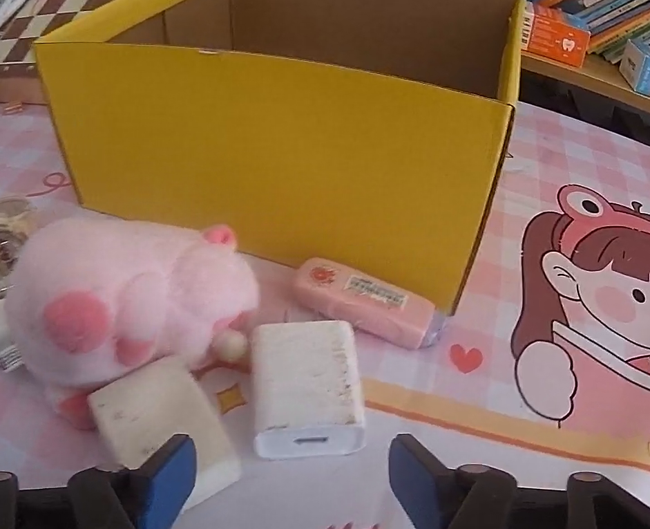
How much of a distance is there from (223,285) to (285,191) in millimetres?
59

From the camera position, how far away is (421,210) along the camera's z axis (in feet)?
0.72

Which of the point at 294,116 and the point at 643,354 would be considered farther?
the point at 643,354

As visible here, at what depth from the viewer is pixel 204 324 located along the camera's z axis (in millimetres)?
200

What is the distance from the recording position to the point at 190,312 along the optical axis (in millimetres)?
195

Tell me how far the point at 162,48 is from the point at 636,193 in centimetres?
35.7

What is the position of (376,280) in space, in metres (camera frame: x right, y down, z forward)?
(0.025, 0.007, 0.249)

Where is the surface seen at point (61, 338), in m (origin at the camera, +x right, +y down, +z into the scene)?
(-0.090, 0.024, 0.159)

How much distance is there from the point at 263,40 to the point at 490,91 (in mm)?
193

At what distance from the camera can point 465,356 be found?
24.2cm

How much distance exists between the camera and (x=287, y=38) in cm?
40.8

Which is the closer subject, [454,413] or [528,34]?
[454,413]

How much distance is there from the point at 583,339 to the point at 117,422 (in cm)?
23.3

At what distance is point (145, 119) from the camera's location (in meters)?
0.24

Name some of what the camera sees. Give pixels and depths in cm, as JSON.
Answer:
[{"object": "white charger", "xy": [309, 391], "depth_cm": 19.5}, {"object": "yellow box", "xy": [278, 139], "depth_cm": 22.0}]

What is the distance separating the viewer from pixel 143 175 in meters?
0.27

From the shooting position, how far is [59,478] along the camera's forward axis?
18.6 cm

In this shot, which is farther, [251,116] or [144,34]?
[144,34]
